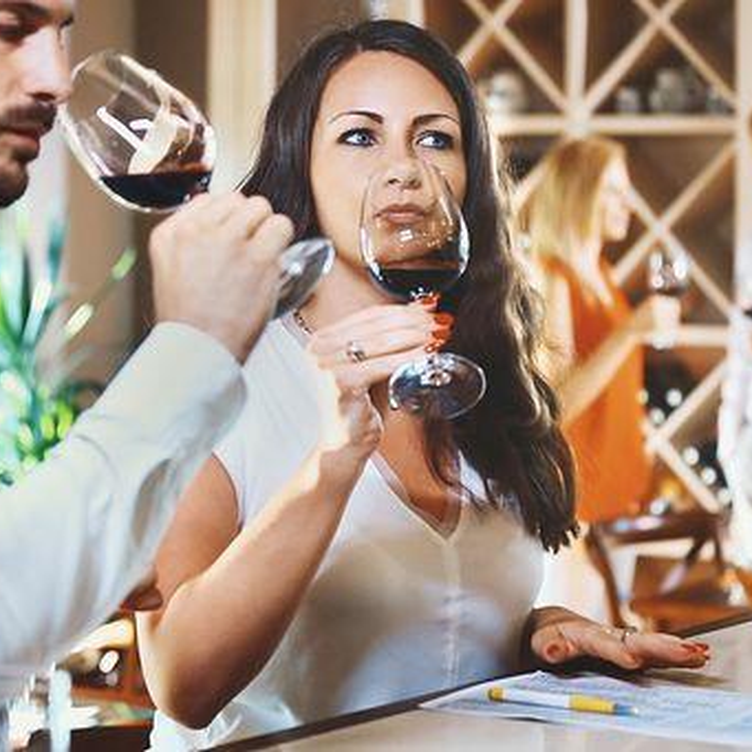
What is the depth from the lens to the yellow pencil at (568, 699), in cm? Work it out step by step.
Edge pixels: (487, 691), (633, 709)
Physical size across the line of sight ≈ 11.4 cm
Size in the image = √((633 - 487)² + (709 - 691)²) = 147 px
Focal length ≈ 2050 px
Depth = focal length × physical size / size in the image = 2050 × 11.4 / 147 = 159.0 cm
